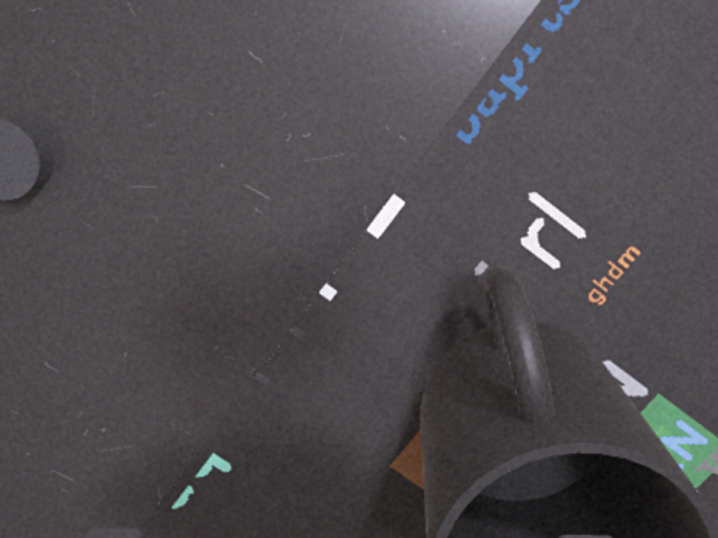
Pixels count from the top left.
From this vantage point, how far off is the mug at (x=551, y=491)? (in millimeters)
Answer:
288 millimeters
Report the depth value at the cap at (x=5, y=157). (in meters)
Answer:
0.261 meters
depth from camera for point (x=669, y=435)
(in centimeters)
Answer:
28.3 centimeters
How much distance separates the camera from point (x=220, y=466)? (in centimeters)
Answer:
29.9 centimeters
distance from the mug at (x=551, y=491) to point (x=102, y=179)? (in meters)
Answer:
0.220 meters
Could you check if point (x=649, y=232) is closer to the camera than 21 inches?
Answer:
yes
